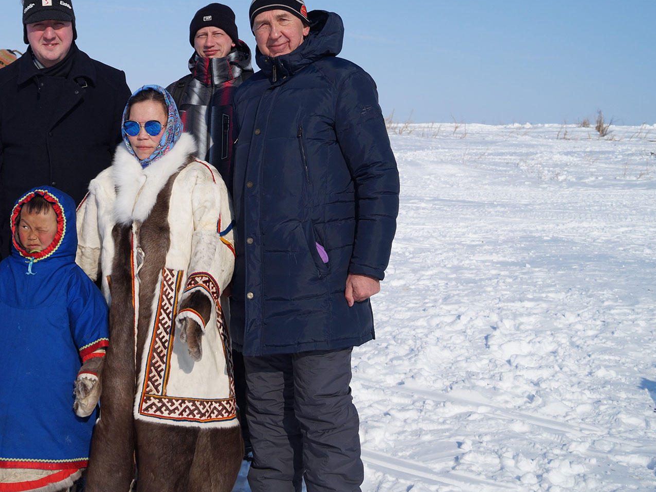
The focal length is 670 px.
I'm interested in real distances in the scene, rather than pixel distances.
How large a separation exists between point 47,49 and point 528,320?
163 inches

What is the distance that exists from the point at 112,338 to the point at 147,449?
456 mm

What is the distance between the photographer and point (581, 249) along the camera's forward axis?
26.4 feet

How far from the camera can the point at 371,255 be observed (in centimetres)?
250

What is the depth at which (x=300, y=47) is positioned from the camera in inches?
102

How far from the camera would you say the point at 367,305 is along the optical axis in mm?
2687

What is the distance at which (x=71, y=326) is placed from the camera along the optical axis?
2.61 m

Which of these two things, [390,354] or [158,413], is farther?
[390,354]

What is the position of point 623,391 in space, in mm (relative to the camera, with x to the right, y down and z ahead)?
(1748, 862, 4250)

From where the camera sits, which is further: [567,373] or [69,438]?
[567,373]

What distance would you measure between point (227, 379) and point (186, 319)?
1.28 ft

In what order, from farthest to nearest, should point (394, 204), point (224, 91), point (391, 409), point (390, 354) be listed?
1. point (390, 354)
2. point (391, 409)
3. point (224, 91)
4. point (394, 204)

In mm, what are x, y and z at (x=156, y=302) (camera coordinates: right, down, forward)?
(-682, 224, 2613)

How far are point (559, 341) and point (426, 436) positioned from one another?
6.13 feet

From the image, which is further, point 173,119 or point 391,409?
point 391,409

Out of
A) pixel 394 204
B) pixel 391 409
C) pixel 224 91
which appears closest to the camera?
pixel 394 204

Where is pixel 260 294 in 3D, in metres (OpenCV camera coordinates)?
(-0.26, 0.19, 2.59)

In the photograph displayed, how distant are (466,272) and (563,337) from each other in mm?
2005

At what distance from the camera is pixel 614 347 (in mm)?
4968

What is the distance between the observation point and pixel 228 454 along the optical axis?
2.74 meters

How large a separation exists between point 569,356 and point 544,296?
1.42 meters

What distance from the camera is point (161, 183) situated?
266 cm

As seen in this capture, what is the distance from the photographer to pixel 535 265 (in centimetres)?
733
